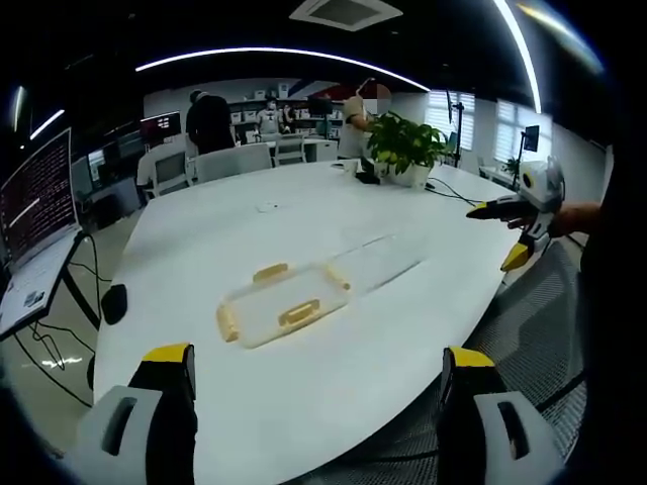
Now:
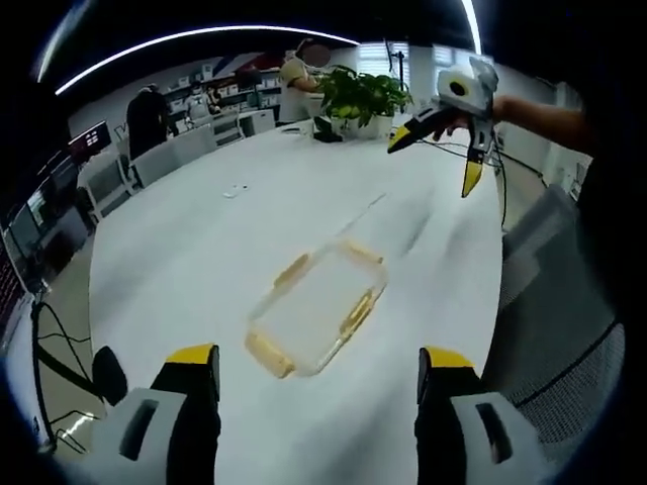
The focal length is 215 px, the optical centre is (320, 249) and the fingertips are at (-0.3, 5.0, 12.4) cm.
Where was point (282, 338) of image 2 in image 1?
[242, 316]
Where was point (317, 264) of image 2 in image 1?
[297, 276]
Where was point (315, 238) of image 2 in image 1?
[305, 256]
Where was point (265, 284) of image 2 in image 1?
[249, 277]
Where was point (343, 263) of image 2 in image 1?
[316, 280]
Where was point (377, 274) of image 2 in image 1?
[339, 296]
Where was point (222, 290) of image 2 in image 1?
[220, 274]
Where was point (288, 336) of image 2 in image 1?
[246, 317]
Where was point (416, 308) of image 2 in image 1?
[358, 331]
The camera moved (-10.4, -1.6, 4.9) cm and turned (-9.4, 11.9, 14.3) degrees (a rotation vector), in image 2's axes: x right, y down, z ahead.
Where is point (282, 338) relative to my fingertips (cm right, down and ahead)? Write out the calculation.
Match in image 1: (242, 316)
Lens distortion: small
Without the rotation = (242, 316) rotated by (9.4, -11.9, -14.3) degrees = (208, 307)
Parallax in x = 208 - 282 = -74 px
Pixels from centre = 208 - 320 = -112 px
Depth = (focal length · move right - pixels from centre · move ahead) / parallax = (215 · (-10.4) - (-112) · 4.9) / (-74) = (-2236 - (-548.8)) / (-74) = -1687.2 / (-74) = 22.8 cm
Right of the camera ≈ -4.4 cm
Down from the camera ≈ 10.1 cm
Offset = (right, down, depth) - fingertips = (-4.4, 10.1, 22.8) - (-0.3, 5.0, 12.4) = (-4.1, 5.1, 10.4) cm
Is that point where the fingertips would close? no
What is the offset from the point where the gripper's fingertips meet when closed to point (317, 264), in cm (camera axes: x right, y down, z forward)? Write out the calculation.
Match in image 1: (297, 276)
Lens distortion: small
Without the rotation = (297, 276) rotated by (9.4, -11.9, -14.3) degrees = (254, 252)
Parallax in x = 254 - 317 = -63 px
Pixels from centre = 254 - 320 = -66 px
Depth = (focal length · move right - pixels from centre · move ahead) / parallax = (215 · (-10.4) - (-66) · 4.9) / (-63) = (-2236 - (-323.4)) / (-63) = -1912.6 / (-63) = 30.4 cm
Right of the camera = (x - centre x) · depth / focal length = (317 - 320) · 30.4 / 215 = -0.4 cm
Down from the camera = (y - centre y) · depth / focal length = (264 - 249) · 30.4 / 215 = 2.1 cm
Offset = (right, down, depth) - fingertips = (-0.4, 2.1, 30.4) - (-0.3, 5.0, 12.4) = (-0.1, -2.9, 18.0) cm
Is that point where the fingertips would close? no
